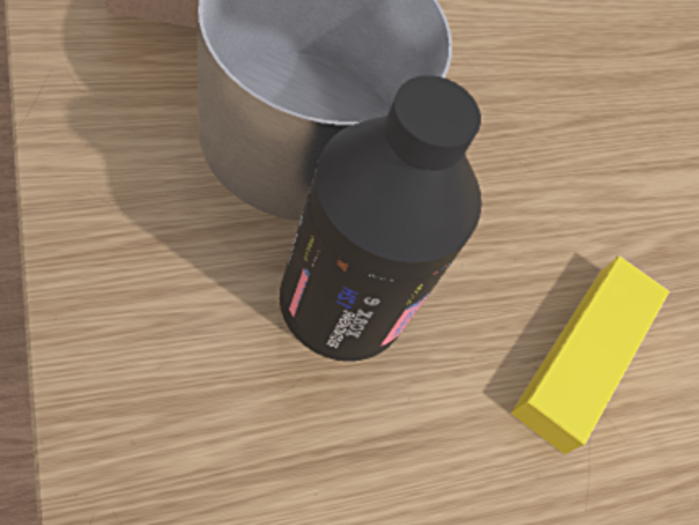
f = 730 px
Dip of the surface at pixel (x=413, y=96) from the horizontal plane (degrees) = 0
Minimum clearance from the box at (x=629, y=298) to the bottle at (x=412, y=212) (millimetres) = 66
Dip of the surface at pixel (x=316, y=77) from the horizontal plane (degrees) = 0
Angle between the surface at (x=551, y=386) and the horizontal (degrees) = 1
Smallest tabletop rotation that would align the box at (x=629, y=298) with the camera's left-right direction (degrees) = 54
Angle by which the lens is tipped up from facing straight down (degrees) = 31
